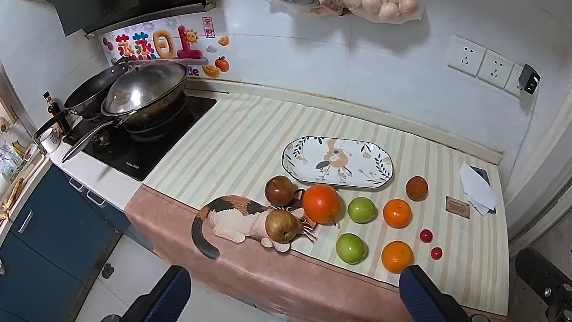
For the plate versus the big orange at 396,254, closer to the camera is the big orange.
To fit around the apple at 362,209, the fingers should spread 5.7 cm.
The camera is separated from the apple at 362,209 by 50.7 cm.
